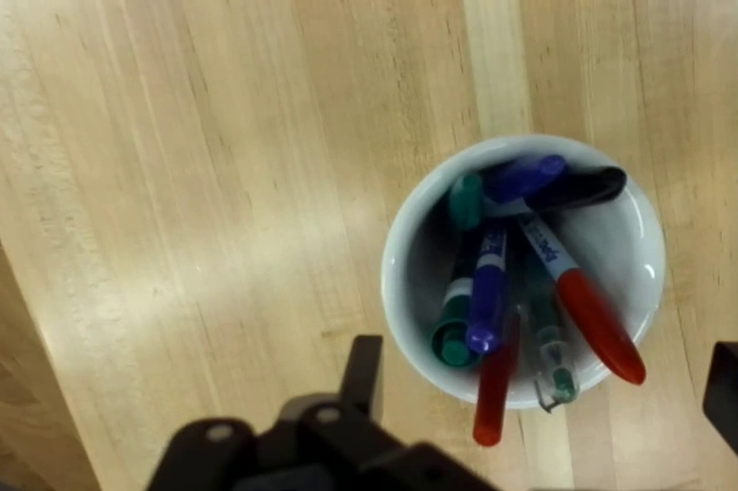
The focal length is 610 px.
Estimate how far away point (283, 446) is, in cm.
11.3
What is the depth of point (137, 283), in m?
0.333
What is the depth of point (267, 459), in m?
0.110
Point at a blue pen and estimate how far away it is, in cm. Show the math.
Position in the image: (516, 178)
Opposite edges: (485, 191), (565, 160)
Size in the image = √((565 - 485)² + (191 - 160)²) = 86 px
Actual size ≈ 2.9 cm
Depth = focal length × actual size / size in the image = 610 × 2.9 / 86 = 20.6 cm
